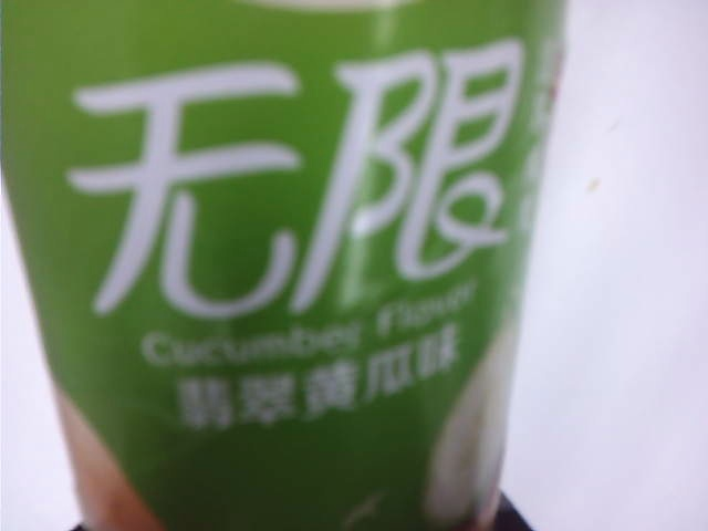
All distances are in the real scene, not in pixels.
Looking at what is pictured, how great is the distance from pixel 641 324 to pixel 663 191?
0.157 feet

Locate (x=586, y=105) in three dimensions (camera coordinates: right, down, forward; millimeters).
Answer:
(79, -57, 178)

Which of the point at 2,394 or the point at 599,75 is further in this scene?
the point at 2,394

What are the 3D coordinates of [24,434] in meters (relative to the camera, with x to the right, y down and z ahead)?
(-0.169, 0.084, 0.251)

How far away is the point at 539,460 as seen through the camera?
0.20 metres

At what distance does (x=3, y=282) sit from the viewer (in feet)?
0.80

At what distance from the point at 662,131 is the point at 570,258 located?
0.172 ft

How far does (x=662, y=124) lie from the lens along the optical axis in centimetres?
17.4

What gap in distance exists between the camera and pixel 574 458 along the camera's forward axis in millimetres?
195

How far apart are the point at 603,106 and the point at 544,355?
0.09m

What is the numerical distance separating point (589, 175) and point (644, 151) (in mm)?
19

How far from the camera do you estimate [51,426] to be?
9.73 inches

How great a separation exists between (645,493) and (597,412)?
3.6 centimetres

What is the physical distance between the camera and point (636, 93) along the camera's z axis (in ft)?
0.57

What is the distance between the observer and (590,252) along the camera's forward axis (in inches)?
7.24

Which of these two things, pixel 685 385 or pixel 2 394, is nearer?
pixel 685 385

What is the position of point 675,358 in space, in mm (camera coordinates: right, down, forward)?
(112, 33, 182)

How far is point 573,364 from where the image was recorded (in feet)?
0.62

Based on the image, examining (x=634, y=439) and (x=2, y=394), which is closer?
(x=634, y=439)

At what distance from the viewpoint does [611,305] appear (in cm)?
18.5
